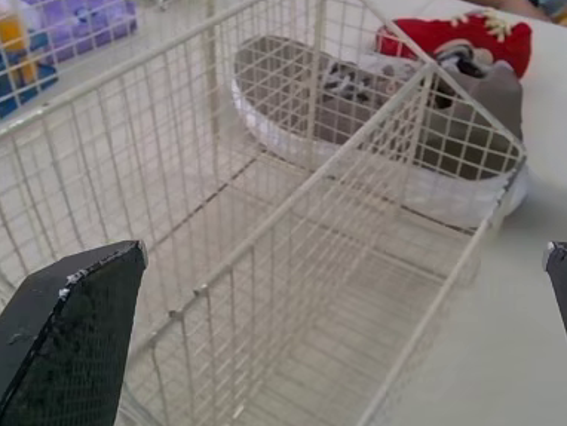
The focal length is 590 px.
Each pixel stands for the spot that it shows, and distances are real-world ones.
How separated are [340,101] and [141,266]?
338 mm

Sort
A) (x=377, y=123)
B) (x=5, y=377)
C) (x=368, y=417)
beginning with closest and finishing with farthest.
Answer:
(x=5, y=377) → (x=368, y=417) → (x=377, y=123)

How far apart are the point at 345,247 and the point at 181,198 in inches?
5.15

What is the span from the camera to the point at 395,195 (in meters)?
0.400

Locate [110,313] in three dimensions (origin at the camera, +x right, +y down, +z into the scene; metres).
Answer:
(-0.025, 0.014, 0.084)

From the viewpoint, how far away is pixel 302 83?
0.393 metres

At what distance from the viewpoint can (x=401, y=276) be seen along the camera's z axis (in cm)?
39.1

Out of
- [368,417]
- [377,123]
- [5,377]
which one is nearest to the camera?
[5,377]

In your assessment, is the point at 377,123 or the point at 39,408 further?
the point at 377,123

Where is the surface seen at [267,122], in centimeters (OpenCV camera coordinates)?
(-1.0, -6.4, 41.3)

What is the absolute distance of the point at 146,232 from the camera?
41.5cm

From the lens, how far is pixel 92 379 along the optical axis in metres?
0.077

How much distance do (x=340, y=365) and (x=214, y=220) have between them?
0.471 ft

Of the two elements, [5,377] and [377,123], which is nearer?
[5,377]

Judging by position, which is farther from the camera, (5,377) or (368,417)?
(368,417)

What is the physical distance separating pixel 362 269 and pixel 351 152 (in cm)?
15.9

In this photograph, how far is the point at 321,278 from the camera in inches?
14.83

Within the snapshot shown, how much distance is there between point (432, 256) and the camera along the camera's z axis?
404mm

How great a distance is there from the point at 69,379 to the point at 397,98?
0.237 meters

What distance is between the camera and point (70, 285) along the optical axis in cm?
7.3

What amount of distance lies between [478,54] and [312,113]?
258 millimetres

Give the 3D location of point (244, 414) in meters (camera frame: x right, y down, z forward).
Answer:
(-0.021, 0.108, 0.313)

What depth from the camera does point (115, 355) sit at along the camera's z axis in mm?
86
